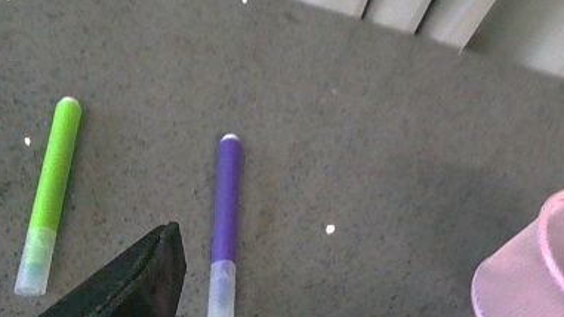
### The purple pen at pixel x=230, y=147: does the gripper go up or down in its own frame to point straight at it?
Down

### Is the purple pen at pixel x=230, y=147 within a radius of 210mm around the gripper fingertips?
No

